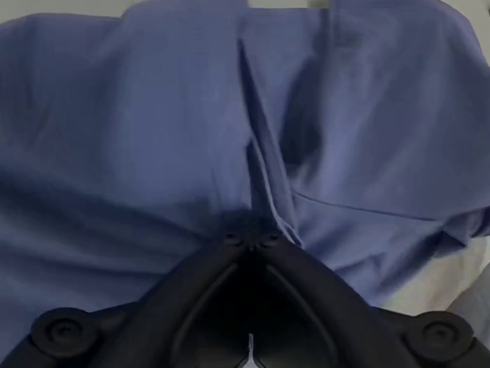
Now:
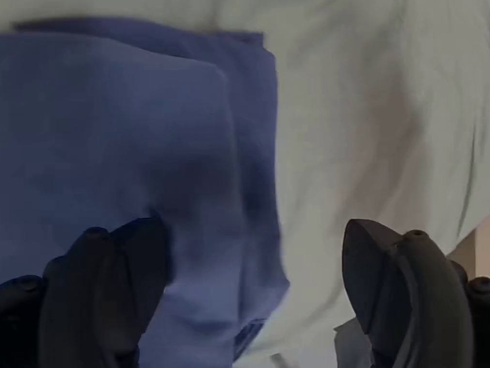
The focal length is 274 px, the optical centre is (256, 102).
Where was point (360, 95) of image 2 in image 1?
hidden
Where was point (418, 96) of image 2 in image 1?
hidden
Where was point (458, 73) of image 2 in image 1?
hidden
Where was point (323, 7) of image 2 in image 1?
out of view
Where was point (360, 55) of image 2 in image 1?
hidden
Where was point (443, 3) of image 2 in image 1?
out of view
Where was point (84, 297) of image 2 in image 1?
on the gripper
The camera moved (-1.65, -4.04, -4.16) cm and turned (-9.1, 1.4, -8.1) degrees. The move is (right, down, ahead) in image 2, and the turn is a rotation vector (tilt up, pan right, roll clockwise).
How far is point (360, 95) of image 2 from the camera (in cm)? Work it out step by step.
Same point in image 1: hidden, so can't triangulate
Depth ≈ 21.3 cm
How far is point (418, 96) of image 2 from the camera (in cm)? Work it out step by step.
Same point in image 1: hidden, so can't triangulate
Depth ≈ 24.4 cm
